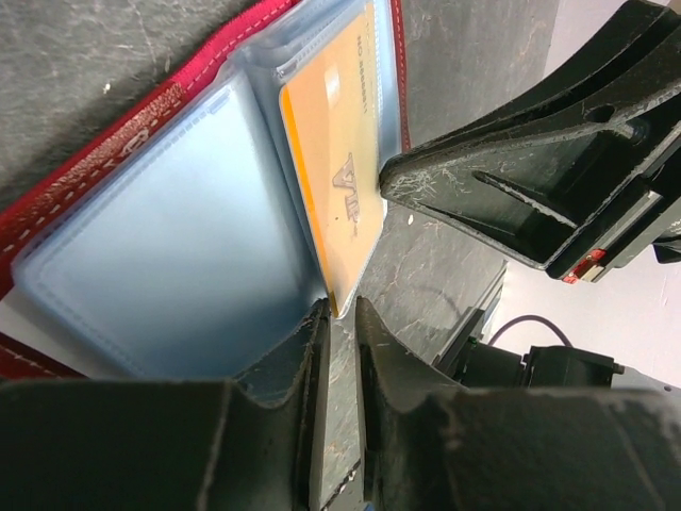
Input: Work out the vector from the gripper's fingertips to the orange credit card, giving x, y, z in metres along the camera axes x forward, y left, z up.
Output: -0.036, 0.003, 0.062
